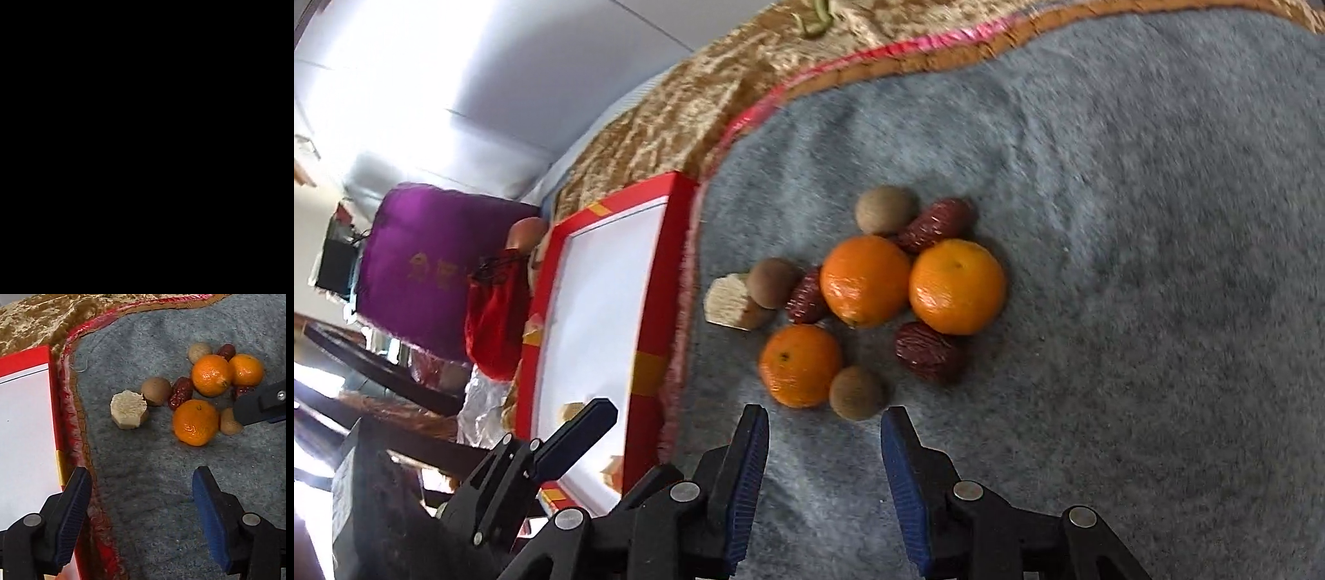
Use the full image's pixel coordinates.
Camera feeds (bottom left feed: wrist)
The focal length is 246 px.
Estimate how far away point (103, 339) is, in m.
0.227
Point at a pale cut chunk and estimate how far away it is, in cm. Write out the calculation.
Position in the image: (128, 409)
Edges: (125, 390), (132, 428)
Span in the image = √((132 - 125)² + (428 - 390)²) = 39 px
Physical span ≈ 3.1 cm
Depth = focal length · physical span / span in the image = 246 · 3.1 / 39 = 19.6 cm
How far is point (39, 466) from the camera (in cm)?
17.4
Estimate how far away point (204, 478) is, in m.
0.102
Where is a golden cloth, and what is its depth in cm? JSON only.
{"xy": [2, 326], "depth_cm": 26.7}
